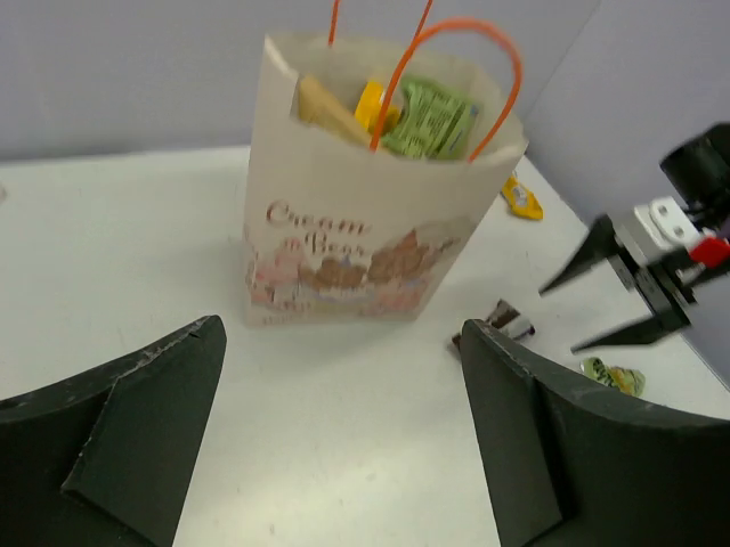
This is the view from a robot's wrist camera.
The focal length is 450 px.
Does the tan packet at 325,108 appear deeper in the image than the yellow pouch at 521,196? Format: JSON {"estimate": false}
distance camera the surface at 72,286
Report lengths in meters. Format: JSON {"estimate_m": 0.472}
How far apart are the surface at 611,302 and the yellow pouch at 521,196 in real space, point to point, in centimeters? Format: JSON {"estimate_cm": 21.5}
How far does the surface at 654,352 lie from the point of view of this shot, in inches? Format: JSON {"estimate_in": 25.1}
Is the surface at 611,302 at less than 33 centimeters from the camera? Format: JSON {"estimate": false}
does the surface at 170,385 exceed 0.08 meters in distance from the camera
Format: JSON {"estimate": true}
